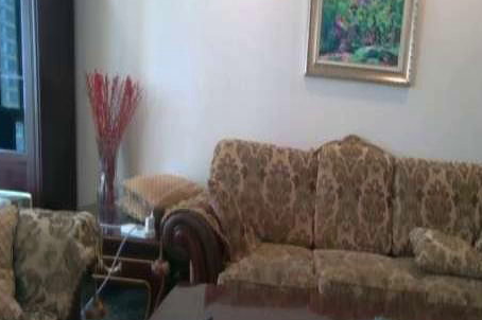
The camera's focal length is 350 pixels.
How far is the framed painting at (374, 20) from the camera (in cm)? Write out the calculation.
Real size ≈ 78.4 cm
Opposite edges: (311, 14), (416, 24)
Size in the image = √((416 − 311)² + (24 − 14)²) = 105 px
Depth = focal length × real size / size in the image = 350 × 78.4 / 105 = 261.3 cm
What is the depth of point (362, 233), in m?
2.350
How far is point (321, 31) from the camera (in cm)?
257.9
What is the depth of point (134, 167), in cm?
274.9
